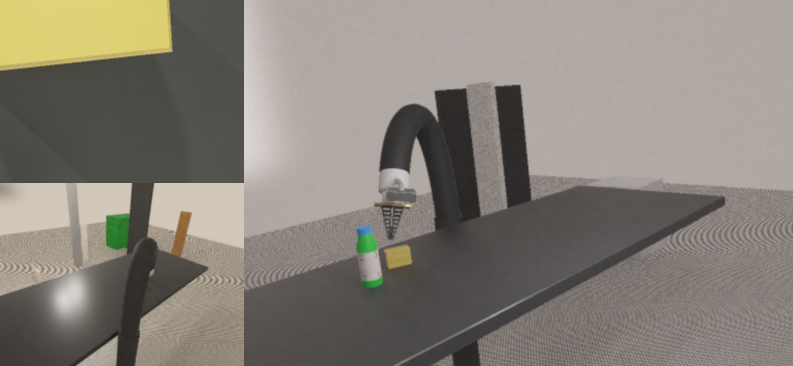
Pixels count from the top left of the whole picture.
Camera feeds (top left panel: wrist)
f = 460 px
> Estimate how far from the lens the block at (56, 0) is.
Depth: 4.4 in.
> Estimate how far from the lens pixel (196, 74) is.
Depth: 6.8 in.
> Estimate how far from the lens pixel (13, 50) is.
Depth: 4.3 in.
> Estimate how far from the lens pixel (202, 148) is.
Depth: 6.9 in.
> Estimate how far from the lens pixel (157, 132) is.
Depth: 6.7 in.
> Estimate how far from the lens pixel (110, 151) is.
Depth: 6.5 in.
